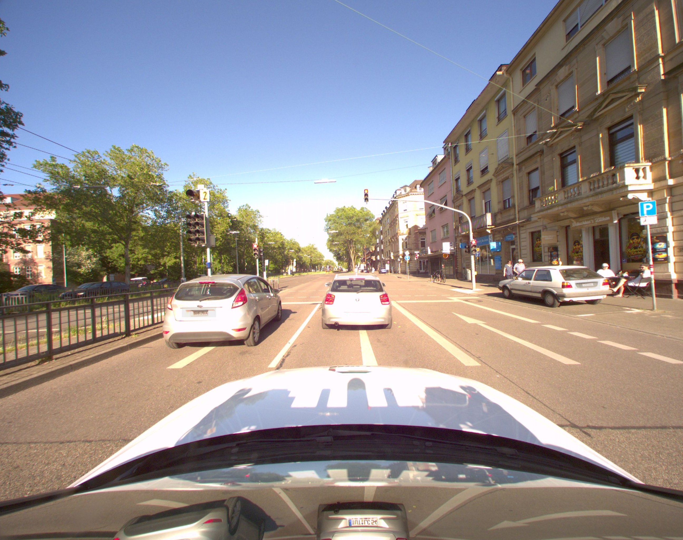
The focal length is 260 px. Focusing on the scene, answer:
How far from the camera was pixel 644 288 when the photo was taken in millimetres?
9684

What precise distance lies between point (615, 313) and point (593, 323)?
1.81m

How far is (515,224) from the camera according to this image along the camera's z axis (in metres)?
16.5

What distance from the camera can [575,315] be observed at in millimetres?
7765

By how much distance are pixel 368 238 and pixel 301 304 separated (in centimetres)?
5896

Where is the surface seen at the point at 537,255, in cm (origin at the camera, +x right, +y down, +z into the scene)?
(1195, -79, 1595)

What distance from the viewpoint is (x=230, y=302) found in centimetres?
474

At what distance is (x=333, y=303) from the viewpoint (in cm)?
606

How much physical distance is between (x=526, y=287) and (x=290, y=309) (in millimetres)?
9395

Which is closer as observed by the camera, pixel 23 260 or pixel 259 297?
pixel 259 297

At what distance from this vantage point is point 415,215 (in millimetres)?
49686

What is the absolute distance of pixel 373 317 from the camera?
19.3 ft

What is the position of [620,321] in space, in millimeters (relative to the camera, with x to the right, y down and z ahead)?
(7194, 1374, 6701)

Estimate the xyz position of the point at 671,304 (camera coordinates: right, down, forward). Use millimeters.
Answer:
(10040, 1112, 7880)

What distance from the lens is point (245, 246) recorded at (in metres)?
64.1

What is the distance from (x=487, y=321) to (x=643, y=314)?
4438 millimetres

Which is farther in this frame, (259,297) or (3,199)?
(3,199)

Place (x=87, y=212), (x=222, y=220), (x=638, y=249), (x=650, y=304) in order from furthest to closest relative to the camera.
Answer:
1. (x=222, y=220)
2. (x=87, y=212)
3. (x=638, y=249)
4. (x=650, y=304)

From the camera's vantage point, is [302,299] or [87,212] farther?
[87,212]

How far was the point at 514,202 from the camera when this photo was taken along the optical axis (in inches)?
673

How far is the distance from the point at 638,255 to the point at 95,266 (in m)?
64.1

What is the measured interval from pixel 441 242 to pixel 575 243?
58.0 ft

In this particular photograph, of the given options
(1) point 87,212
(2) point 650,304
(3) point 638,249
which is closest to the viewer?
(2) point 650,304
